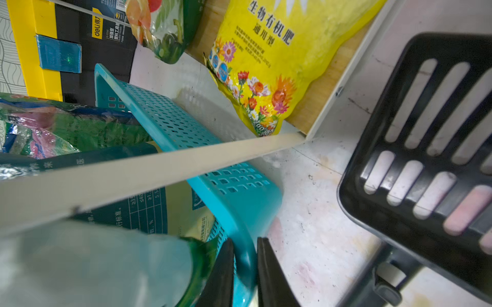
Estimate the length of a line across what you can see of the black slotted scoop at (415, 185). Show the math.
Physical size ≈ 13.4 cm
Opposite edges: (415, 36), (415, 273)
Apparent size = 273 - 36 = 237 px
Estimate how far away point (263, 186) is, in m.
0.175
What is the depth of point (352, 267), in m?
0.156
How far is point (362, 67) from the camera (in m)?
0.134
